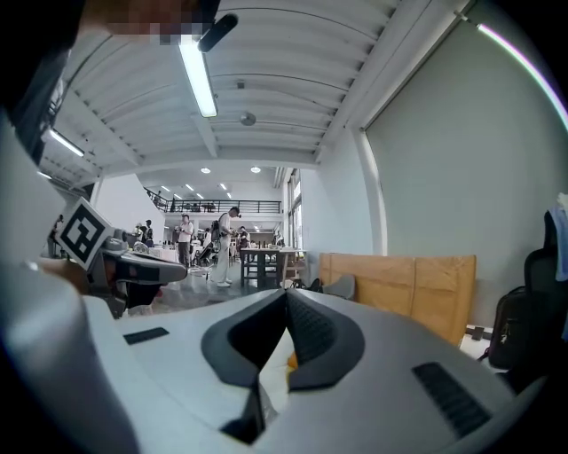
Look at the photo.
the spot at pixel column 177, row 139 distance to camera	1.78 m.
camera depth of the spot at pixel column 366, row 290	1.12 m.
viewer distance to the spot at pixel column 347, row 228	1.62 m.
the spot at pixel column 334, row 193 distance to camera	1.96 m.
